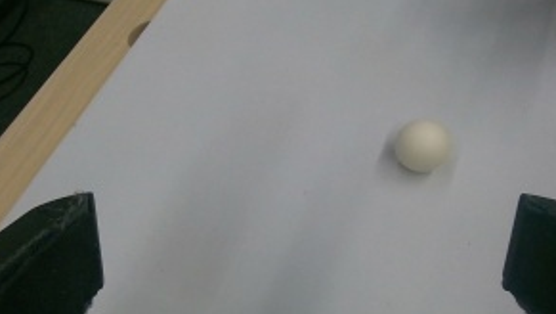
Say which is nearer to the lens: the point at (386,92) or the point at (386,221).

point at (386,221)

Find the distance between the point at (341,200) and the camera. Use millimeters. Leave out the unit.

336

Need depth of the point at (190,293) from the camera. Use millimeters. Leave out the unit.

311

I want to know how far the point at (440,52) is from the camera. Use millimeters. Leave out the unit.

402

Need to know if the point at (8,98) is further from the camera than the point at (279,224).

yes

